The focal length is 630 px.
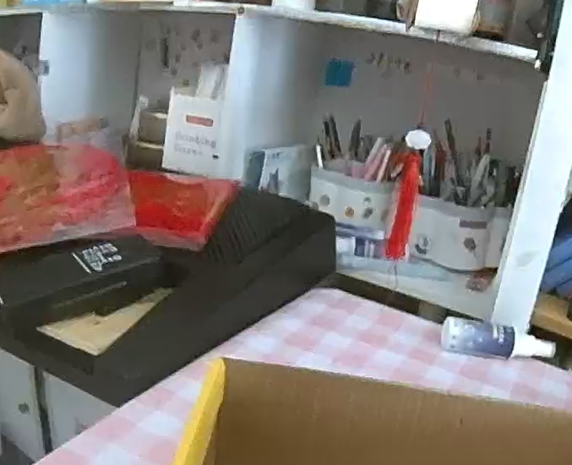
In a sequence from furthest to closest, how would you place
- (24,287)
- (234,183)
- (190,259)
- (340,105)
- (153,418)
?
(340,105) > (234,183) > (190,259) > (24,287) > (153,418)

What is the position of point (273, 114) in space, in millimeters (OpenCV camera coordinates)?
(-20, -171, 903)

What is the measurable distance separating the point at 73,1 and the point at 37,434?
0.831 metres

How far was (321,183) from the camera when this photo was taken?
2.939 feet

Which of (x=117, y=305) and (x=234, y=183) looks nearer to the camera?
(x=117, y=305)

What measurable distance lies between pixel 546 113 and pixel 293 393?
1.323ft

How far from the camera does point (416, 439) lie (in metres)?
0.311

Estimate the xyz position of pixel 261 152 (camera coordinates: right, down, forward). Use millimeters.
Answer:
(-35, -112, 874)

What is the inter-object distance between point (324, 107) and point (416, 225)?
27.4cm

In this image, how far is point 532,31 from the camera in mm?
633

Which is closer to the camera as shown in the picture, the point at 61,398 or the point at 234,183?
the point at 234,183

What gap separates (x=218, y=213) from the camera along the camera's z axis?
720 mm

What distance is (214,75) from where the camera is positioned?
89.3 centimetres

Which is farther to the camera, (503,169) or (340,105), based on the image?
(340,105)

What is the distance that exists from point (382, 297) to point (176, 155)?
0.369 metres

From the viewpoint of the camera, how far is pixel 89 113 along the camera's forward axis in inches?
43.56

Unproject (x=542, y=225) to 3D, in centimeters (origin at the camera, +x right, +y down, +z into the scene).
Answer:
(25.3, -1.5, 59.4)

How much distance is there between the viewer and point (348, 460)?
31.9cm

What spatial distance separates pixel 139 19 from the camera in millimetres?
1130

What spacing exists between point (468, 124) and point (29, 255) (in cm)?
61.3

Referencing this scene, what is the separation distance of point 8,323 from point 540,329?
0.550 m

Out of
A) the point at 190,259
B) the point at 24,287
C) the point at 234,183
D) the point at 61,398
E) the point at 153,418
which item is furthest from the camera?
the point at 61,398

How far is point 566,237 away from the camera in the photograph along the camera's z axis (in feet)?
2.167
